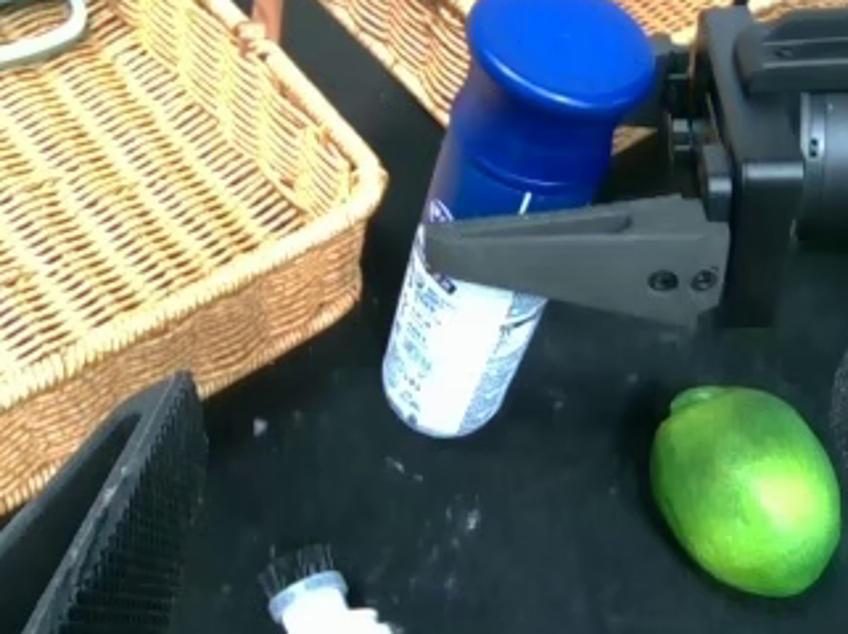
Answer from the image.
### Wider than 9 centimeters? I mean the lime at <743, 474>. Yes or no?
no

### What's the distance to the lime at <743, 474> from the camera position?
30.1 centimeters

